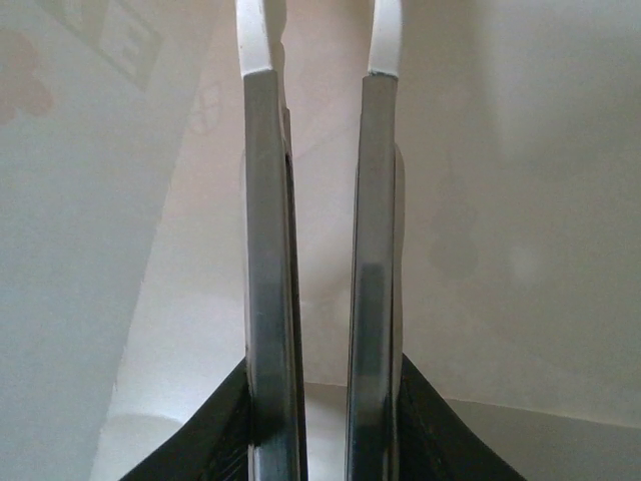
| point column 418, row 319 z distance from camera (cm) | 17.1 |
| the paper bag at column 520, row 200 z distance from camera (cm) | 15.2 |
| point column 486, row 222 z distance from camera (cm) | 15.8 |
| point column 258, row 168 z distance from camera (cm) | 8.0 |
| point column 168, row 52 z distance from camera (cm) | 21.7 |
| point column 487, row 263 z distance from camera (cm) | 15.8 |
